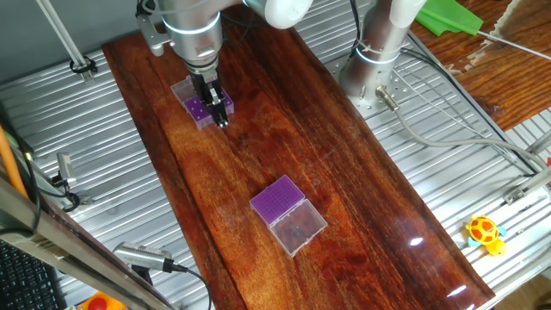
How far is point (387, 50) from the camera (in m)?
1.037
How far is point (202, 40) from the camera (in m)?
0.701
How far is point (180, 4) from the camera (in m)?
0.623
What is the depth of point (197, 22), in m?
0.662
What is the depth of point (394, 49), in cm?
104.2
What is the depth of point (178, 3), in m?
0.622
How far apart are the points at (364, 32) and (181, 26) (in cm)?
54.2
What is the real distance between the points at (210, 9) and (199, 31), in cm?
4.4
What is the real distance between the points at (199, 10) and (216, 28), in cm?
7.6
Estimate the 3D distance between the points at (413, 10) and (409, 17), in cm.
2.1
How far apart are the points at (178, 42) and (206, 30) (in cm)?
5.6
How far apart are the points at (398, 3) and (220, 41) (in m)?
0.418
